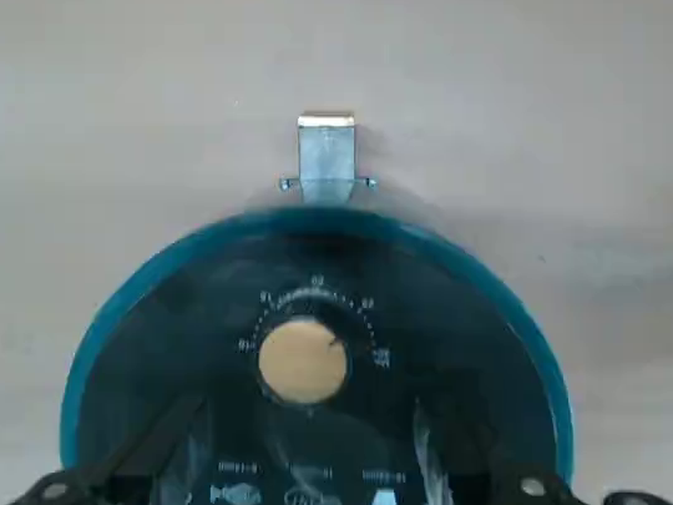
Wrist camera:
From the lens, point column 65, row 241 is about 45.6 centimetres away.
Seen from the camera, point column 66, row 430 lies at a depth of 19.6 centimetres.
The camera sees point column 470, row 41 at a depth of 40.6 centimetres.
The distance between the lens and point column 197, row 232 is 18.4 centimetres.
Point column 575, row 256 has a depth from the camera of 43.3 centimetres.
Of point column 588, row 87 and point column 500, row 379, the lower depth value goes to point column 500, row 379.
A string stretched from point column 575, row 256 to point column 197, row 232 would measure 36.8 centimetres.
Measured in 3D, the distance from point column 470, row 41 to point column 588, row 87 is 11.0 centimetres.
